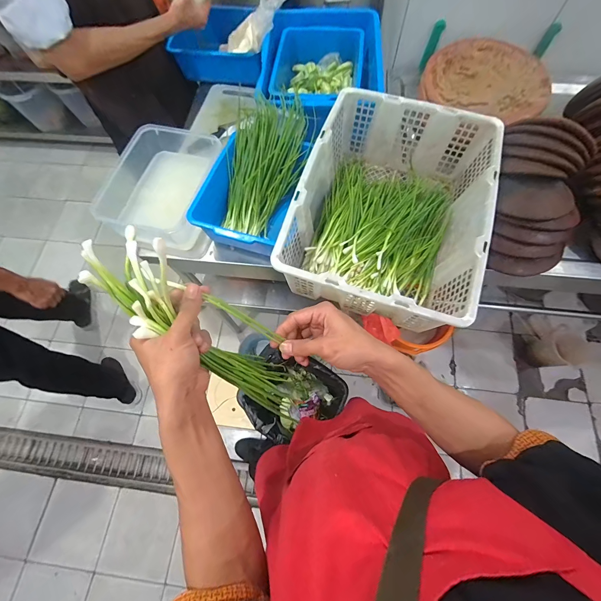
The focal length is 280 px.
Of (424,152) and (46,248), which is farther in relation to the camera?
(46,248)

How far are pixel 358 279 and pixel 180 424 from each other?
17.13 inches

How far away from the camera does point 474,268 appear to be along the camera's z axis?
48.8 centimetres

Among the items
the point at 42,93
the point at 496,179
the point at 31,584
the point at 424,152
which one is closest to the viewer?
the point at 496,179

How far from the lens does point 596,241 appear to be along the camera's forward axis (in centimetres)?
65.4

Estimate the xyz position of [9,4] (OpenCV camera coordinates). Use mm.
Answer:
(-547, -556, 533)

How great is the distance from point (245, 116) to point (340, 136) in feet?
0.769

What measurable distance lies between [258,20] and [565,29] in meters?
1.241

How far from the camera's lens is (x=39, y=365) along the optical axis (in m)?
1.070

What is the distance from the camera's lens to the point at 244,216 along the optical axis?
0.680 m

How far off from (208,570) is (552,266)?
819mm

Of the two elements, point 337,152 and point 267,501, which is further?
point 337,152

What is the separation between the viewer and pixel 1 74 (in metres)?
1.585

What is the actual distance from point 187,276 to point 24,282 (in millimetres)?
450

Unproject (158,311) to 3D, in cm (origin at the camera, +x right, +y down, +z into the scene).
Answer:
(-15.5, 1.3, 30.9)

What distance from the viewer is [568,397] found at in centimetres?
127.7

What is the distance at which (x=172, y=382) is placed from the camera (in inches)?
11.26

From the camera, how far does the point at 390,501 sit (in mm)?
286

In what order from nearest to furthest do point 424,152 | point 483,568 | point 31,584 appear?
point 483,568 → point 424,152 → point 31,584

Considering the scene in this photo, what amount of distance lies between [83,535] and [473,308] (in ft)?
5.766

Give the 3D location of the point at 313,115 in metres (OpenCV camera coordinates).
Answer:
(0.030, -0.425, 0.652)

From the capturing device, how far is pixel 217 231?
1.952 ft

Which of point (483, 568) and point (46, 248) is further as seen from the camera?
point (46, 248)
